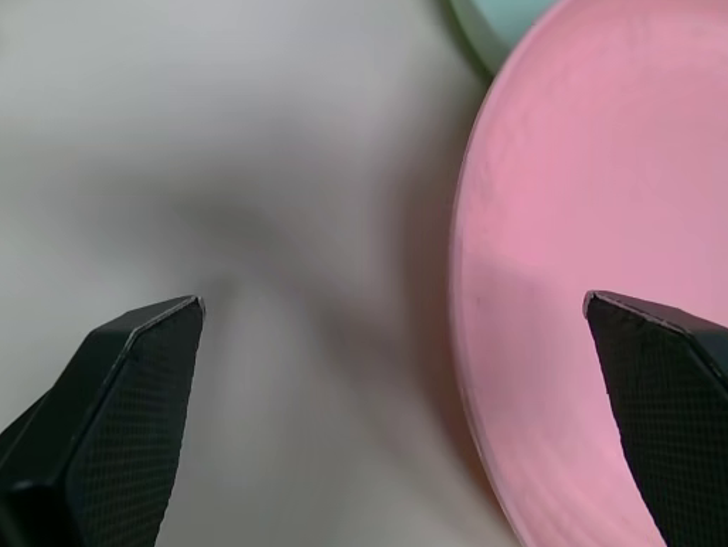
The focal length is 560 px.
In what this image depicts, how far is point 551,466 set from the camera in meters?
0.133

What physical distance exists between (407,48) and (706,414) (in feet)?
0.469

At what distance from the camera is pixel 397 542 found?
0.422 feet

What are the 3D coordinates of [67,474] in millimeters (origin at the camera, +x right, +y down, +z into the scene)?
(-31, 21, 56)

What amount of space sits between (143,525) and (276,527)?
0.054 meters

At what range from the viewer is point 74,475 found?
0.057m

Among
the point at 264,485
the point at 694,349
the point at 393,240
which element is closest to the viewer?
the point at 694,349

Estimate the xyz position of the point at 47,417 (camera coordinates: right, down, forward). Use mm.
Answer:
(-35, 16, 61)

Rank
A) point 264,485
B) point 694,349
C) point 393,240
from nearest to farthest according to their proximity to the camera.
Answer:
point 694,349, point 264,485, point 393,240

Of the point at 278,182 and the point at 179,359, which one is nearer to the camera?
the point at 179,359

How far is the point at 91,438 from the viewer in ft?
0.196

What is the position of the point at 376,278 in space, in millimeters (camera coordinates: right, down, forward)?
(3, 1, 149)

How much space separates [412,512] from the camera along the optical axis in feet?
0.433

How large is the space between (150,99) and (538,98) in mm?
101

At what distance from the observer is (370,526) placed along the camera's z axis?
128 mm

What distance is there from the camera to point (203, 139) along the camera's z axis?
0.145 meters

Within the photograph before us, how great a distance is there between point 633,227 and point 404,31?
9.3 cm

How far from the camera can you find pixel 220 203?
0.142m

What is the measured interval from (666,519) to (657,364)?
21 mm

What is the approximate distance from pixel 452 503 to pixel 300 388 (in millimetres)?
46

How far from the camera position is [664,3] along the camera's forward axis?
162mm

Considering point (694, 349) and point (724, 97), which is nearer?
point (694, 349)

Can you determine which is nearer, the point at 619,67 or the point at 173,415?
the point at 173,415
